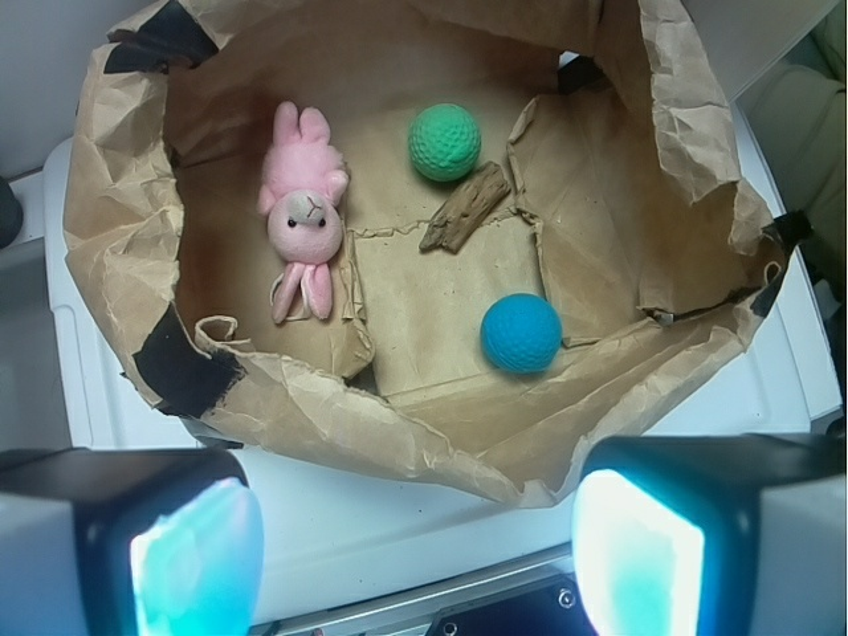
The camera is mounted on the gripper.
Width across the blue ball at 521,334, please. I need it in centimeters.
about 4 centimeters
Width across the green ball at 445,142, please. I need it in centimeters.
about 4 centimeters
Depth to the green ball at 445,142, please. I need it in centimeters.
about 22 centimeters
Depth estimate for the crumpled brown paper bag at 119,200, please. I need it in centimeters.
about 14 centimeters
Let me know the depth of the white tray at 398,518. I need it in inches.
about 9 inches
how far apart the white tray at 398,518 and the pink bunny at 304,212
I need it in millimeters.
about 162 millimeters
